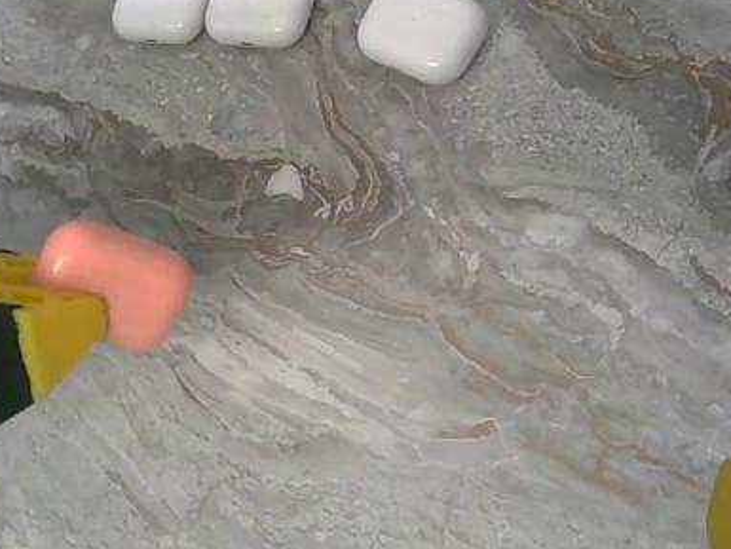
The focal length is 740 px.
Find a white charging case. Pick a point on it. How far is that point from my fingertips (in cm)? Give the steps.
Where the fingertips would meet: at (346, 500), depth ≈ 9.3 cm
White charging case: at (422, 29), depth ≈ 34.5 cm
Forward = object depth - fingertip depth = 34.5 - 9.3 = 25.2 cm
Right of the fingertips ≈ 3.8 cm
Down from the fingertips ≈ -12.4 cm
Distance = sqrt(forward^2 + right^2 + down^2) = sqrt(25.2^2 + 3.8^2 + (-12.4)^2) = 28.3 cm
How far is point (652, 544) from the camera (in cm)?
27.1
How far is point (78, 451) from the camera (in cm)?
37.5
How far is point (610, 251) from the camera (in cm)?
30.6
